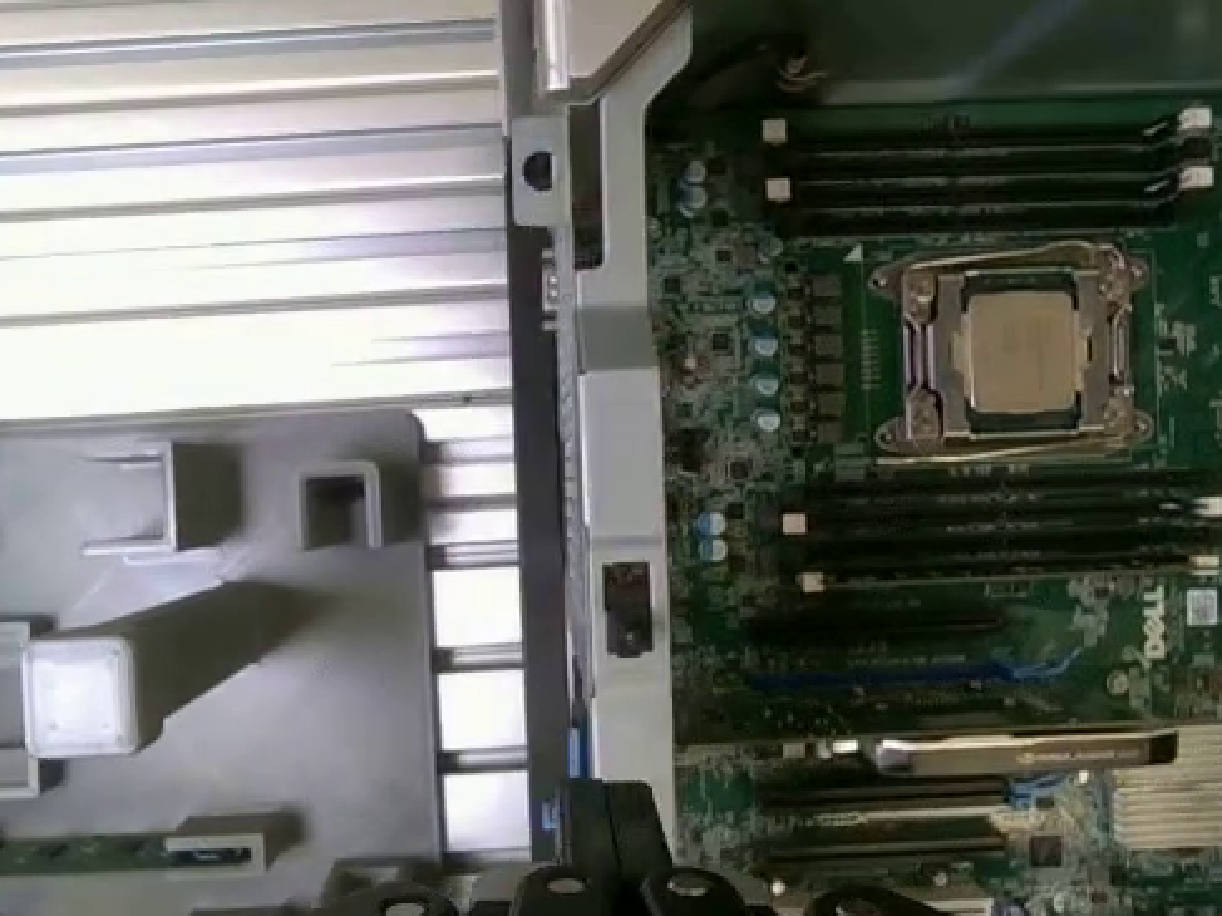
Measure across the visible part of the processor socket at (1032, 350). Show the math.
Physical span ≈ 8.1 cm
Endpoints: (905, 357), (1130, 346)
Apparent span = sqrt((1130 - 905)^2 + (357 - 346)^2) = 225 px
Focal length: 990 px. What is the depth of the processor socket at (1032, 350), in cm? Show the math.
Distance from the camera = focal length * physical span / apparent span = 990 * 8.1 / 225 = 35.6 cm
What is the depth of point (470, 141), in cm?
37.4
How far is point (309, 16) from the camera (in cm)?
37.4
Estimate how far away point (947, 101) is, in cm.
35.3
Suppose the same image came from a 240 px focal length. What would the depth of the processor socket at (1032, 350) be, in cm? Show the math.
Distance from the camera = focal length * physical span / apparent span = 240 * 8.1 / 225 = 8.6 cm
